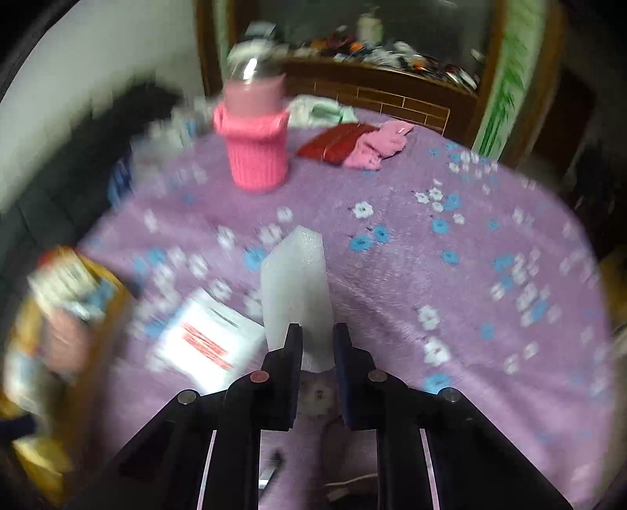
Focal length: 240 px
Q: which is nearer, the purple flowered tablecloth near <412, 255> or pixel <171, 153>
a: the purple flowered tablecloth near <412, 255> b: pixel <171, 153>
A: a
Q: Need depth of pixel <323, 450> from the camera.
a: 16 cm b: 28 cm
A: a
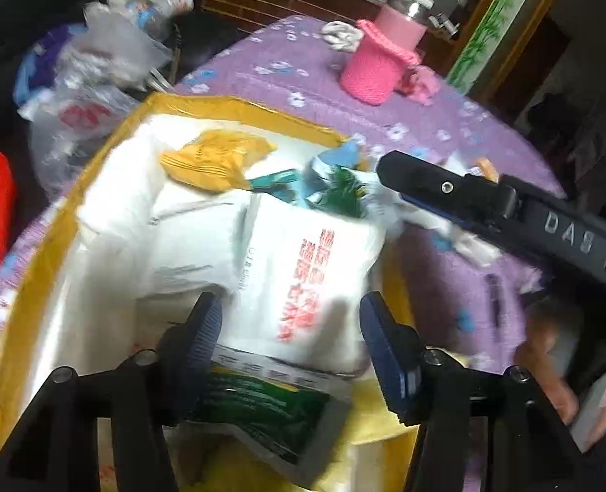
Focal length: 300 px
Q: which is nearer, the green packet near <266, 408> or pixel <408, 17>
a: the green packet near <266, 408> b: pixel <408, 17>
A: a
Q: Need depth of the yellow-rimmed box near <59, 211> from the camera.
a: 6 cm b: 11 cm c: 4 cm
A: b
